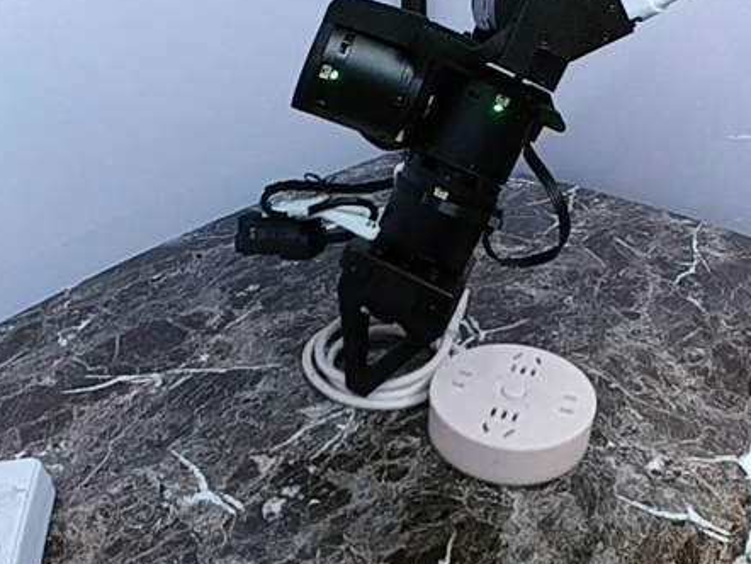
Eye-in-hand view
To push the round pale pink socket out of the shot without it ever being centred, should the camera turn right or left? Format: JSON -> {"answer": "left"}
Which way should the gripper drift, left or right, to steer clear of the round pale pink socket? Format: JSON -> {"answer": "left"}
